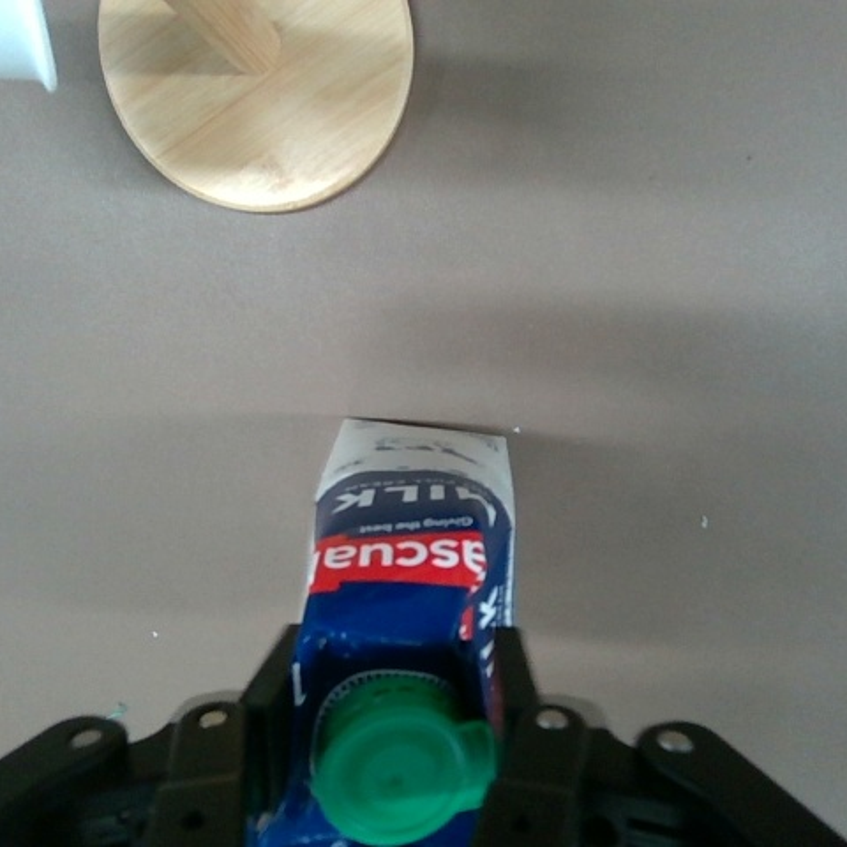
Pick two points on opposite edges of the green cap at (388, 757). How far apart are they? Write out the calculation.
Real size: about 3.0 cm
Endpoints: (317, 801), (457, 716)
Size in pixels = sqrt((457 - 317)^2 + (801 - 716)^2) = 164 px
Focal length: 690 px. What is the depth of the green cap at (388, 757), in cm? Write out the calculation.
Depth = focal length * real size / size in pixels = 690 * 3.0 / 164 = 12.6 cm
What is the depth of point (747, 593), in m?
0.332
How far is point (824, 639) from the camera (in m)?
0.337
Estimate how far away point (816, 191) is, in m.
0.289
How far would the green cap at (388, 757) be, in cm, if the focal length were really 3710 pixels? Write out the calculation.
Depth = focal length * real size / size in pixels = 3710 * 3.0 / 164 = 67.9 cm
